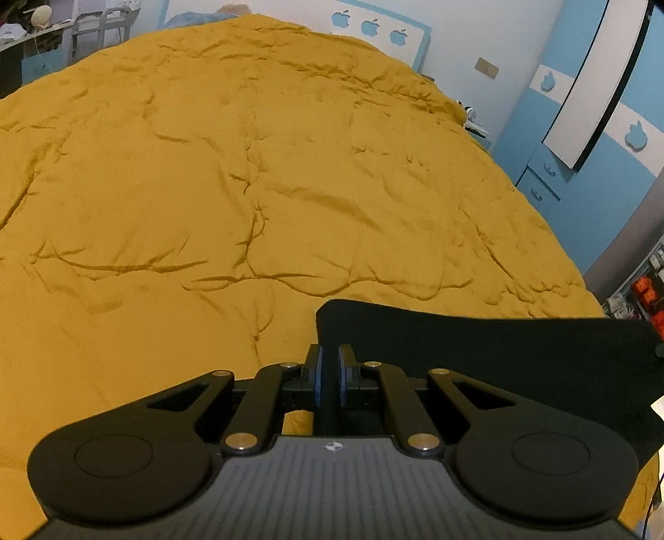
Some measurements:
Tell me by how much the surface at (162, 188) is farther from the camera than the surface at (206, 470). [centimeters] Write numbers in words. Twenty-seven centimetres
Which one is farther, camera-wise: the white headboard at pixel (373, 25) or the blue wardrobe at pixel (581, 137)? The white headboard
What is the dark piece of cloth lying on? the yellow quilt
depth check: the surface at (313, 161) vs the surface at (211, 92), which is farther The surface at (211, 92)
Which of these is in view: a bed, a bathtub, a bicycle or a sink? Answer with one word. Bed
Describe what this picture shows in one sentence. A black two-fingered gripper is held over a bed with a mustard-yellow quilted cover and a dark cloth on it, with blue and white furniture with apple-shaped decorations behind.
